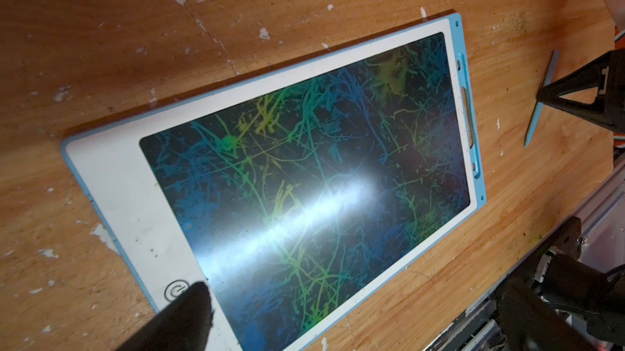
To pick up the tablet near (279, 188), how wide is it across? Round it. Don't use digits. Nineteen centimetres
Let me know the length of the tablet near (279, 188). Round it. Don't use digits. Twenty-nine centimetres
What depth does the camera see the tablet near (279, 188) at? Round it. Don't use digits. Twenty centimetres
